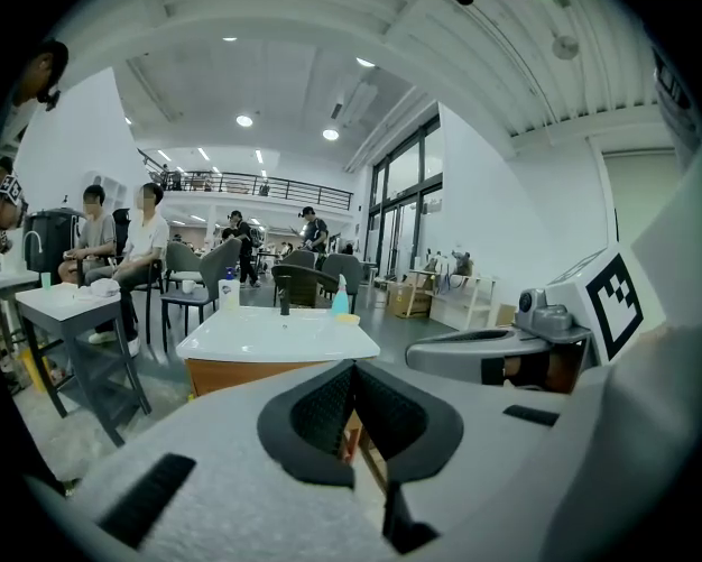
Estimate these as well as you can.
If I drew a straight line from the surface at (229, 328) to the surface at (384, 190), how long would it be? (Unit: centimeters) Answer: 545.9cm
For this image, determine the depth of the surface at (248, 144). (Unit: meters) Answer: 4.292m
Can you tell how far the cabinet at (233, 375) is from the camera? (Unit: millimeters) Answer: 380mm
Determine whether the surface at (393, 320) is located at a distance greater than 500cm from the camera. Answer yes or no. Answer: no
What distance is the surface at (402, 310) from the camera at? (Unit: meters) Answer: 2.478m
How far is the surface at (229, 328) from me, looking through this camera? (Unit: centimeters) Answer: 51.9cm
